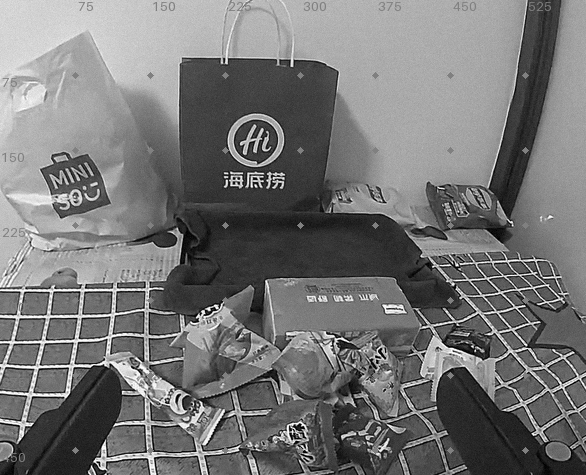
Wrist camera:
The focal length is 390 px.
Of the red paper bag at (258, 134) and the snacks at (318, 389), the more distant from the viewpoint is the red paper bag.
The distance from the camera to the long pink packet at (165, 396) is 307 millimeters.
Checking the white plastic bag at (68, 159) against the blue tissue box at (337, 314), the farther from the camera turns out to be the white plastic bag.
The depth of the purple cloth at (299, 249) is 583 millimeters.
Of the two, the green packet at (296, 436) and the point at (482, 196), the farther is the point at (482, 196).
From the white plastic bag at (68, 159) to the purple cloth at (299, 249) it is 365 millimeters.
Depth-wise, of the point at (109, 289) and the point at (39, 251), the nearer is the point at (109, 289).
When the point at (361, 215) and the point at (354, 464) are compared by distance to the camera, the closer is the point at (354, 464).
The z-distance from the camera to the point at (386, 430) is 291 millimeters.
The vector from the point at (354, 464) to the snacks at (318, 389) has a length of 75 millimeters.
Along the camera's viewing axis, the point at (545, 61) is 623 millimeters out.
